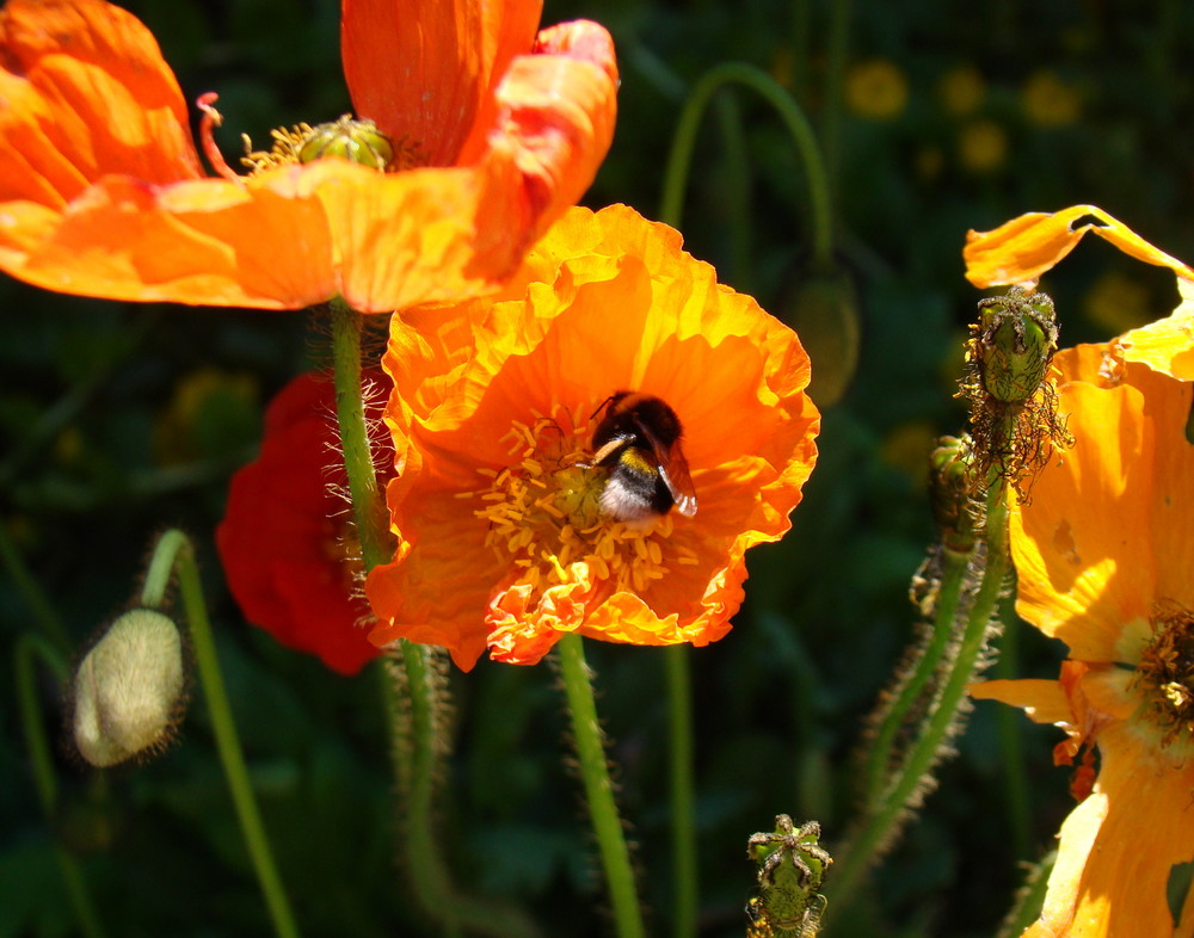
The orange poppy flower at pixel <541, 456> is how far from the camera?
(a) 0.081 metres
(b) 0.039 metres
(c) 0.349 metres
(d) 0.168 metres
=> (c)
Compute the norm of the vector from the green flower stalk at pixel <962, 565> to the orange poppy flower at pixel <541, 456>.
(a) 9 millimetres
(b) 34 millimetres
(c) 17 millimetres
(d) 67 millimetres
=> (d)
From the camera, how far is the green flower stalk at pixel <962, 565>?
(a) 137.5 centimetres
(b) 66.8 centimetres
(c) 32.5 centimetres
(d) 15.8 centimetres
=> (c)
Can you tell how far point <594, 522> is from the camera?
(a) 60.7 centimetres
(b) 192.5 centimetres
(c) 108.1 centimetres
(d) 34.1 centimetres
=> (d)
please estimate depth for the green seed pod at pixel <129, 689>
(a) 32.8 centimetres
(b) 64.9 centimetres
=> (a)
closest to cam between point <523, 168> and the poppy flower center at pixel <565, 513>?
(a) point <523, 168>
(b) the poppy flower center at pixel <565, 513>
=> (a)
